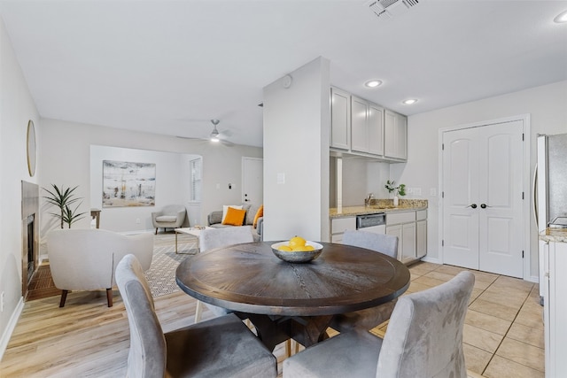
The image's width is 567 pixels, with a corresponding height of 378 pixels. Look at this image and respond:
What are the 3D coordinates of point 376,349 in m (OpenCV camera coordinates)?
(0.37, 0.63, 1.04)

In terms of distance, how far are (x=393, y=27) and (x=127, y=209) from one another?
23.4ft

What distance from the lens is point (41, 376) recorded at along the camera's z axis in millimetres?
1588

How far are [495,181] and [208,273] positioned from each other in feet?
12.6

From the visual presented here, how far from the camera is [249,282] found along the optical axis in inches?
42.7

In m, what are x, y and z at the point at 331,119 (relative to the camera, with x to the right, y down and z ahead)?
(0.53, -0.75, 2.90)

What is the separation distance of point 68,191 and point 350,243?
15.9 feet

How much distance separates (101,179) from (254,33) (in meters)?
6.32

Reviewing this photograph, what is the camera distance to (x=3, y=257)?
6.30ft

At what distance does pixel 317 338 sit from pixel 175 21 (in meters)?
2.24

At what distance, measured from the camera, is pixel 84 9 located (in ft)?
5.87

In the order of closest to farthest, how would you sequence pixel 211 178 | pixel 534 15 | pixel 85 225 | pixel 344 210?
pixel 534 15 → pixel 344 210 → pixel 85 225 → pixel 211 178

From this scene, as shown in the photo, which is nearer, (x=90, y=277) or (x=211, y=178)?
(x=90, y=277)

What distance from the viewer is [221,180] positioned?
21.3 feet

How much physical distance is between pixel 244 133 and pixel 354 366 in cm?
505

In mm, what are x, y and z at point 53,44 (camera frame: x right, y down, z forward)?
(-1928, -1211, 2227)

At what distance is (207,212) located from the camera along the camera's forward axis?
20.5 feet

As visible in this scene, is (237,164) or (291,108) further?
(237,164)

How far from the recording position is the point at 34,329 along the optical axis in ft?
6.88

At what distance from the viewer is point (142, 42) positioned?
2.19 metres

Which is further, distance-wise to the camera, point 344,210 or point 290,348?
point 344,210

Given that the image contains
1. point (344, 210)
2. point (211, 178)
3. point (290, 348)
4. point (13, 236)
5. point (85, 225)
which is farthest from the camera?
point (211, 178)

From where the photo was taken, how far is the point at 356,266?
1319 millimetres
